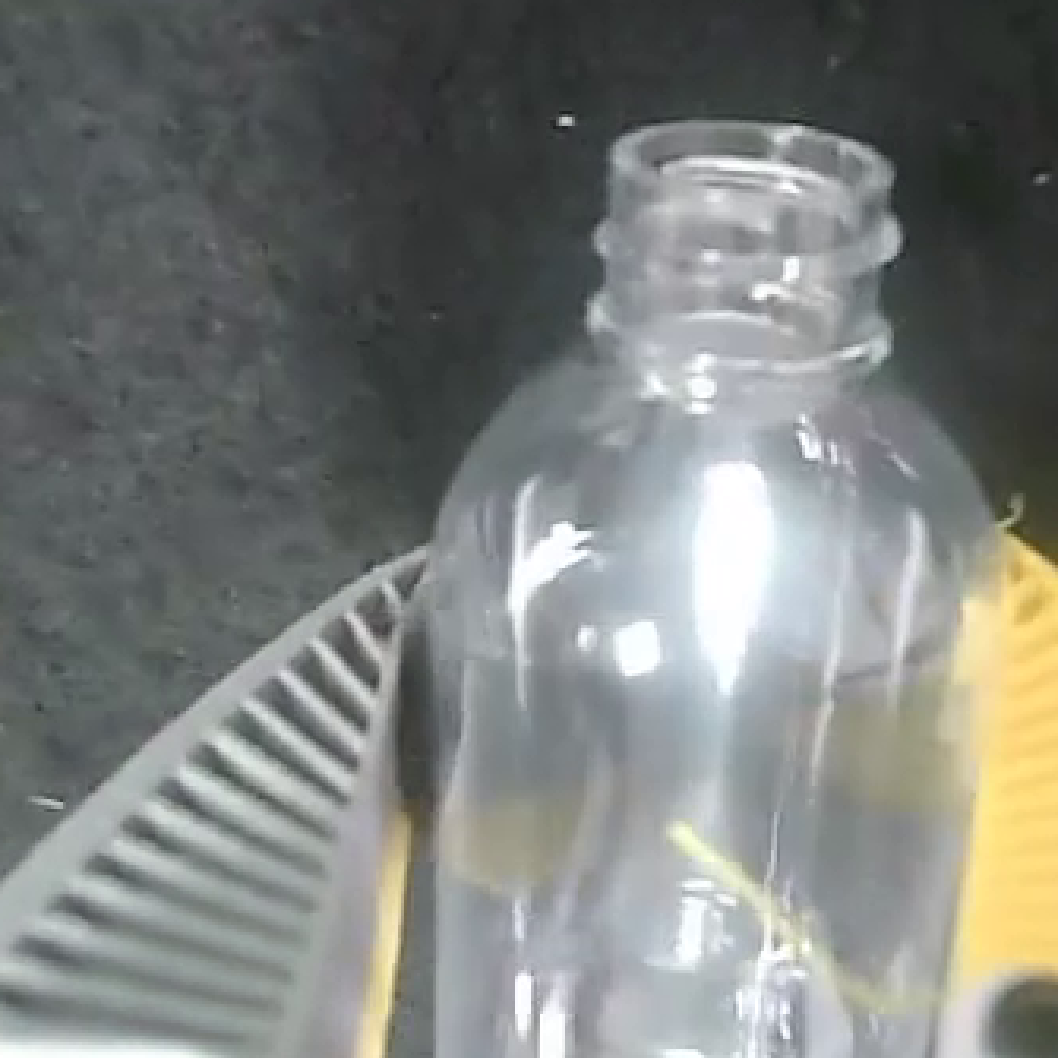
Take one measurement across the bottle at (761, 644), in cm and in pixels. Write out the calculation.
Real size ~ 4.0 cm
Endpoints: (431, 644), (964, 644)
Apparent size = 964 - 431 = 533 px
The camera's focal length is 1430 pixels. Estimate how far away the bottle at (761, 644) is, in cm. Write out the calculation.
Depth = focal length * real size / apparent size = 1430 * 4.0 / 533 = 10.7 cm
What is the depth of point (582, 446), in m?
0.106
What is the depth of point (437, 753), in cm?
10.8
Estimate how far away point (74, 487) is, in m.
0.126
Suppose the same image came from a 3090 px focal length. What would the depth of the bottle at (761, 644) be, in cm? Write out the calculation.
Depth = focal length * real size / apparent size = 3090 * 4.0 / 533 = 23.2 cm
